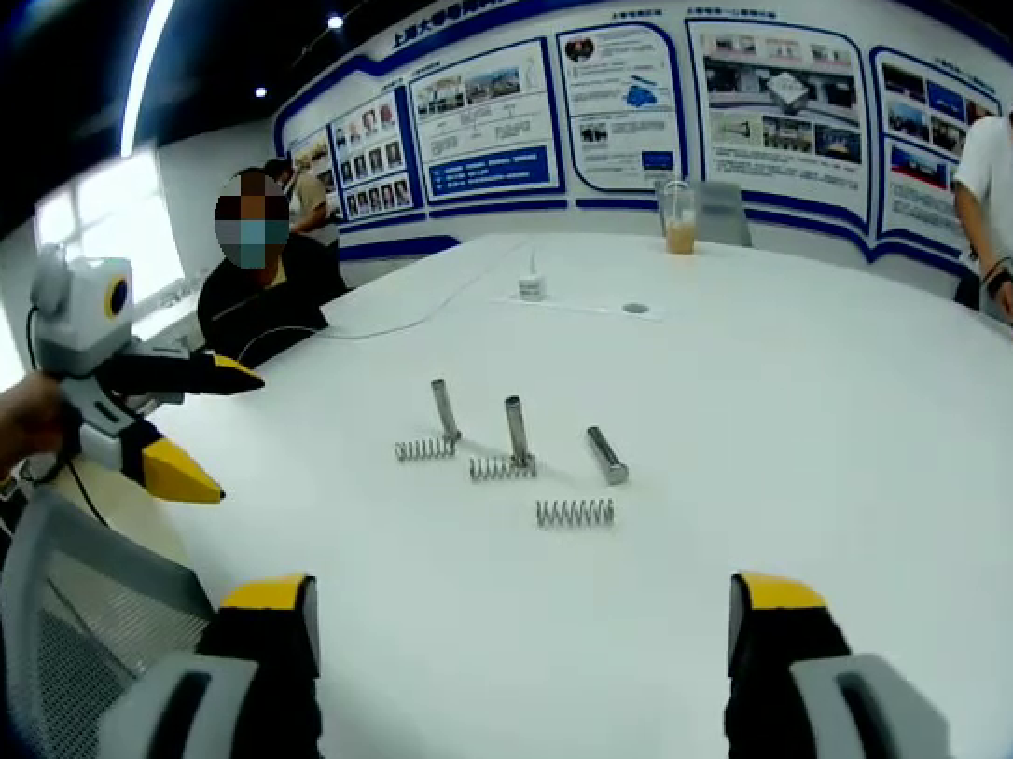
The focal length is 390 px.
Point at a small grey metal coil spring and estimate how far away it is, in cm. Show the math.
Pixel: (579, 513)
Endpoints: (536, 515), (614, 511)
Size in the image = √((614 − 536)² + (515 − 511)²) = 78 px
Actual size ≈ 5.2 cm
Distance from the camera = focal length × actual size ÷ size in the image = 390 × 5.2 ÷ 78 = 26.0 cm
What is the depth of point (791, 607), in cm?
6.8
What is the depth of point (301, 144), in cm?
308.8
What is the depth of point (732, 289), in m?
0.599
